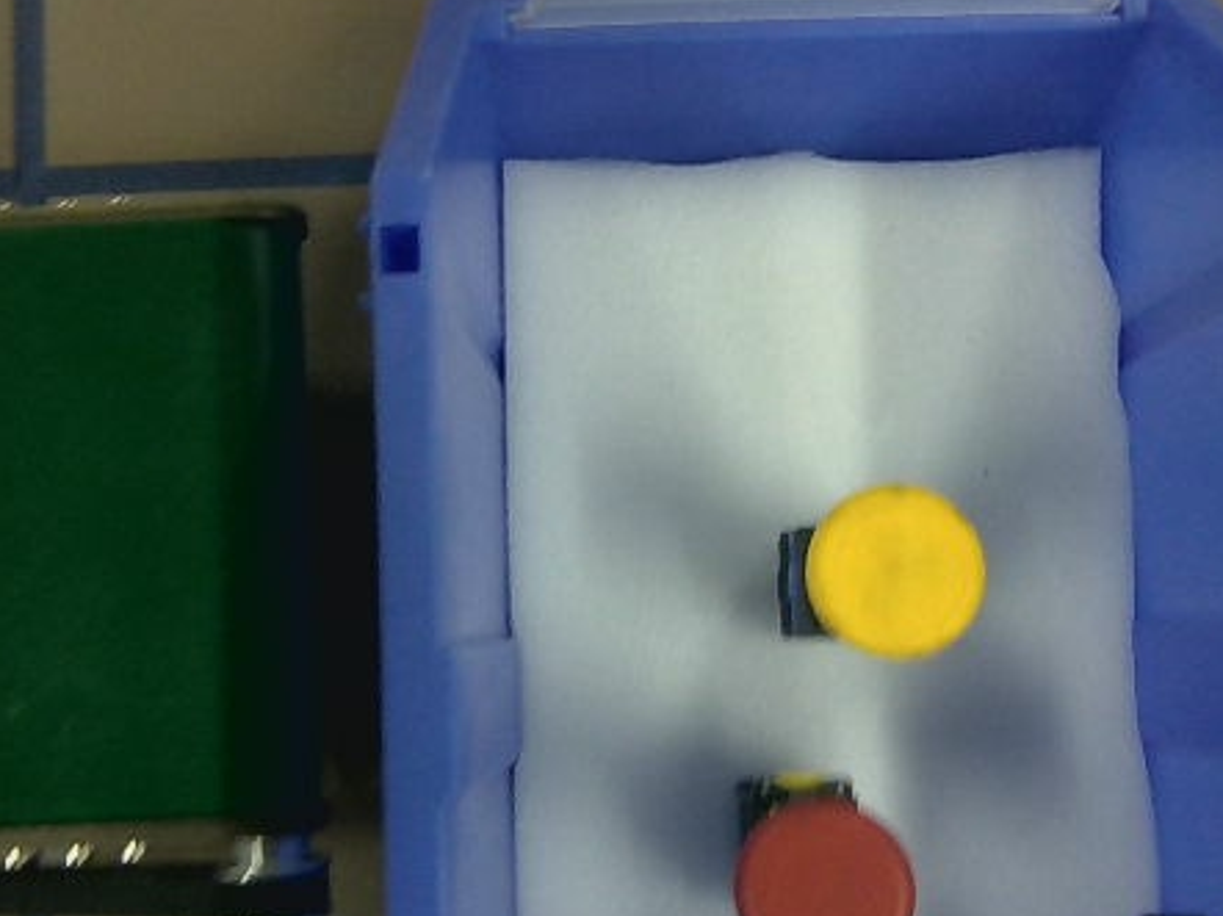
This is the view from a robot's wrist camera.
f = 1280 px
the yellow-capped push button at (895, 557) est. width:
38 mm.
